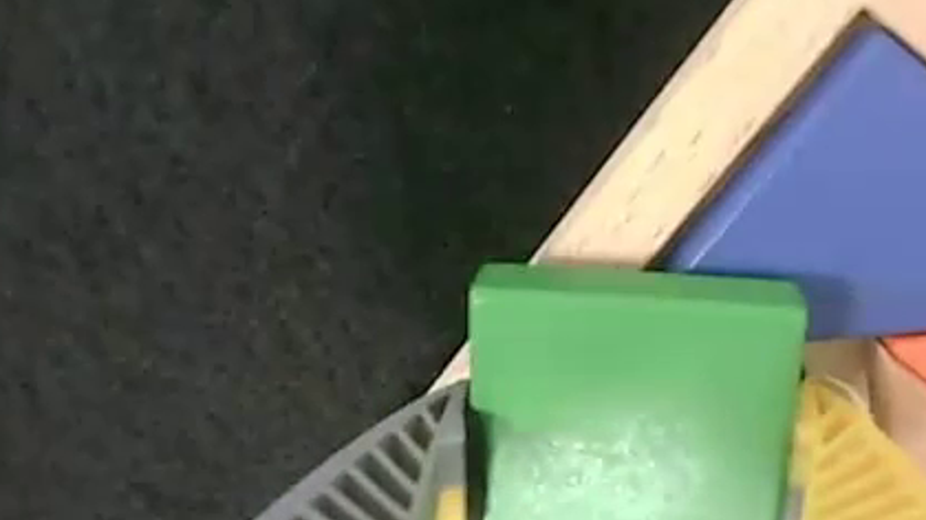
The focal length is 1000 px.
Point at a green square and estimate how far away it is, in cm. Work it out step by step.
Location: (636, 393)
Opposite edges: (476, 410), (791, 435)
Size in pixels = √((791 - 476)² + (435 - 410)²) = 316 px
Real size ≈ 3.6 cm
Distance from the camera = focal length × real size / size in pixels = 1000 × 3.6 / 316 = 11.4 cm
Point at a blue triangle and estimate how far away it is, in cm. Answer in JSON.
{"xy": [885, 197], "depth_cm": 10.9}
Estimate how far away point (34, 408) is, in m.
0.129
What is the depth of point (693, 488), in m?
0.115
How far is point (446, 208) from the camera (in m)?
0.117
